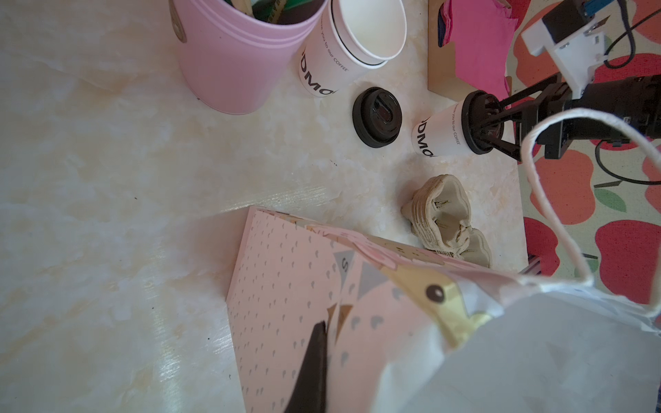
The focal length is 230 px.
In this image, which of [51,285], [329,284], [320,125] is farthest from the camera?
[320,125]

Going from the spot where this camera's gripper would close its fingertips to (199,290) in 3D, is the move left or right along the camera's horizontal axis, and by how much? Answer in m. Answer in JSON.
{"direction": "left", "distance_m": 0.142}

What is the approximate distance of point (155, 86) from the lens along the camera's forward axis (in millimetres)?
247

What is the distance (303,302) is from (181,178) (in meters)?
0.216

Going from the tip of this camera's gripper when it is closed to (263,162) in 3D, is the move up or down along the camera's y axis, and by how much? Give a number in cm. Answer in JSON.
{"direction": "up", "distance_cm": 9.9}

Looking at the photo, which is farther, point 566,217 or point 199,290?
point 566,217

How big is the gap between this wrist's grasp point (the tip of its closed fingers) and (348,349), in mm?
26

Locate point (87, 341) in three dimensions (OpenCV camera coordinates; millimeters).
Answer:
(-223, 123, 217)

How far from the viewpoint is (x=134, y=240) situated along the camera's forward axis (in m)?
0.236

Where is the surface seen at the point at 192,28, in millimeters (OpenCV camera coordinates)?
(-96, -117, 167)

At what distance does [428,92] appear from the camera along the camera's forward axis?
46.3 cm

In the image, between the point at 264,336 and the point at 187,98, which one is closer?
the point at 264,336

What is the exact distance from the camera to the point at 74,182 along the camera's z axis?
0.215 meters

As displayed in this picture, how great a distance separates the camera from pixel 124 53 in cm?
23.4

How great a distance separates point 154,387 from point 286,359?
0.740 feet

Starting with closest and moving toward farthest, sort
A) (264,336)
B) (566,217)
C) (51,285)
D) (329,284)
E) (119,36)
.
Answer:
(329,284), (264,336), (51,285), (119,36), (566,217)

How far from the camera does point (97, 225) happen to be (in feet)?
0.729

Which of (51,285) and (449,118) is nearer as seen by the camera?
(51,285)

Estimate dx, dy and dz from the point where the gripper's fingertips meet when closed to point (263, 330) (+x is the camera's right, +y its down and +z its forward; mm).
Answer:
(-41, 31, 62)

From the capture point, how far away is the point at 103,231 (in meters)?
0.224

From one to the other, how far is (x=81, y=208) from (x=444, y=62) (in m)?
0.558

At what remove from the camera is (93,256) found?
0.220 meters

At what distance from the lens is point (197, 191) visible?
26.4cm

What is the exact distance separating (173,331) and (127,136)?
0.647 ft

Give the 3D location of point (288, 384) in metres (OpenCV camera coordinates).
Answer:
(-0.018, 0.082, 0.111)

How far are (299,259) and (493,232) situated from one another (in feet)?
2.007

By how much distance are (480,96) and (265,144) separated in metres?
0.320
